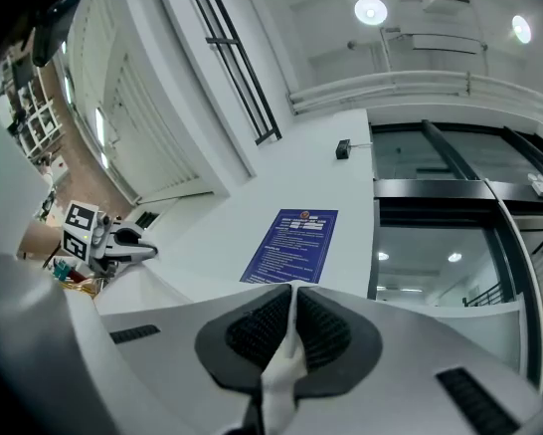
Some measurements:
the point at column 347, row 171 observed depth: 0.8 m
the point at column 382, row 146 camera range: 1.6 m
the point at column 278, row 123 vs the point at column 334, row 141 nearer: The point at column 334, row 141
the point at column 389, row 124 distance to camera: 1.8 m
